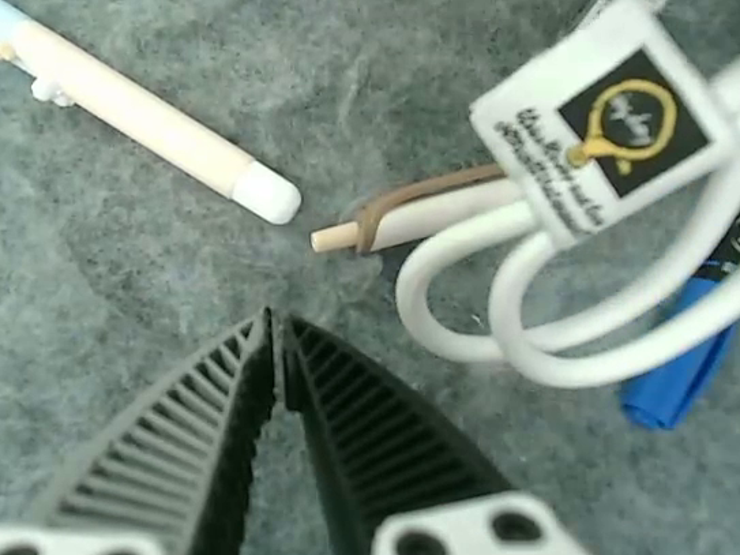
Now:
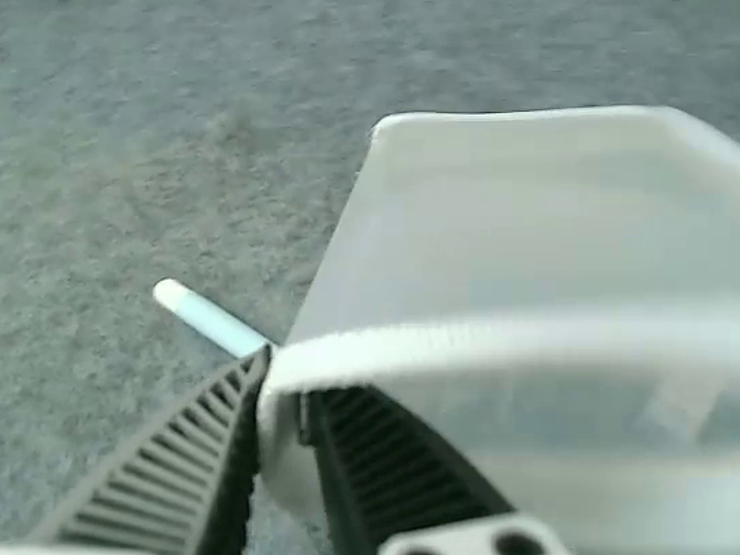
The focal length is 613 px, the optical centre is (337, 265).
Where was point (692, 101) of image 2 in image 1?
out of view
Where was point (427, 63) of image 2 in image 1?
out of view
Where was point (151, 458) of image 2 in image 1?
on the gripper
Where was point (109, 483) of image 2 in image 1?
on the gripper
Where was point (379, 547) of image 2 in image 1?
on the gripper
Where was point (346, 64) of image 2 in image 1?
out of view
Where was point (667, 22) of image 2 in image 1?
out of view
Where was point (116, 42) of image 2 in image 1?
out of view
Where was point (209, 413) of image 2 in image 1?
on the gripper
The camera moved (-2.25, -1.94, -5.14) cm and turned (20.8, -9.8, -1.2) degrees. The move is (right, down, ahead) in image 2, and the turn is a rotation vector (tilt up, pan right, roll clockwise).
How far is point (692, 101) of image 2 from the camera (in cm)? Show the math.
Same point in image 1: out of view, so can't triangulate
Depth by eye ≈ 31.6 cm
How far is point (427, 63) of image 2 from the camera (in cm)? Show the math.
Same point in image 1: out of view, so can't triangulate
Depth by eye ≈ 35.3 cm
